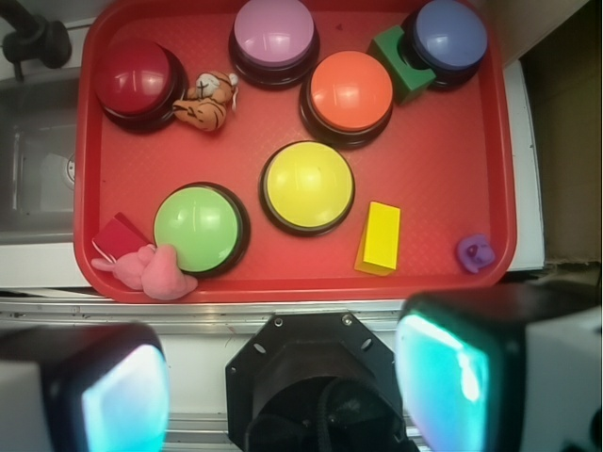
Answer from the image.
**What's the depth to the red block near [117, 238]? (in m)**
0.28 m

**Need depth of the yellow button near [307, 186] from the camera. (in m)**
0.26 m

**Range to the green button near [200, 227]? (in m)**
0.26 m

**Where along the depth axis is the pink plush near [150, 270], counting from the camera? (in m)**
0.25 m

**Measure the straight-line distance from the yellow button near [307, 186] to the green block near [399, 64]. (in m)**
0.14 m

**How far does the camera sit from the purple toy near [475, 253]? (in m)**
0.28 m

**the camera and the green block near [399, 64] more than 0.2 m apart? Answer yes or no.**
yes

